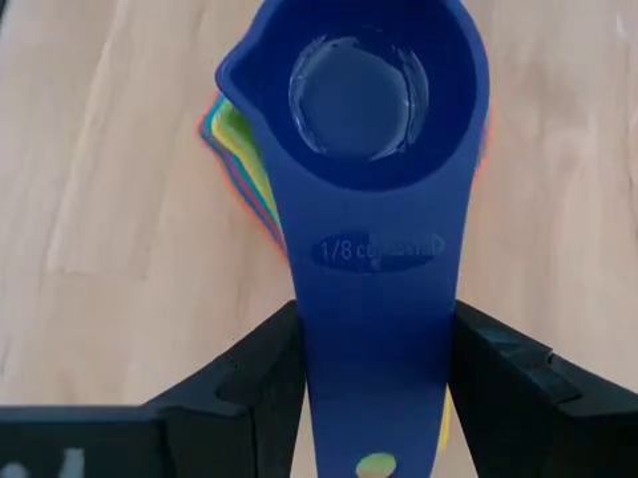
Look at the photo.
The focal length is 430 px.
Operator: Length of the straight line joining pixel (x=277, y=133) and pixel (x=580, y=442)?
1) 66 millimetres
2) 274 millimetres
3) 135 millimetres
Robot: 1) 66 millimetres
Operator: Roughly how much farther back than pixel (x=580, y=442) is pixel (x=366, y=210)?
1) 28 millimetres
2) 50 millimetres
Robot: 1) 28 millimetres
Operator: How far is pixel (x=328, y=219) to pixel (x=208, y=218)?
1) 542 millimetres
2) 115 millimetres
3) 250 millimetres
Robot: 2) 115 millimetres
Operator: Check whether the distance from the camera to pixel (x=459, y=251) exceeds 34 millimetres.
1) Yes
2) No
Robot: 1) Yes
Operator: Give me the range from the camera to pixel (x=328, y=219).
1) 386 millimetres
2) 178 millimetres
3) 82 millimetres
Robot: 3) 82 millimetres
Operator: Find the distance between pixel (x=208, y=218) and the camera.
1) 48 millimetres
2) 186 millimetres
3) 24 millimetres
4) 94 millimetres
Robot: 2) 186 millimetres
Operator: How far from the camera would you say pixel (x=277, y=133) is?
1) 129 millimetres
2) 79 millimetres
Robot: 2) 79 millimetres
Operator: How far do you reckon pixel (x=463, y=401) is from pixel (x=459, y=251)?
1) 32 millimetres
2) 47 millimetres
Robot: 1) 32 millimetres
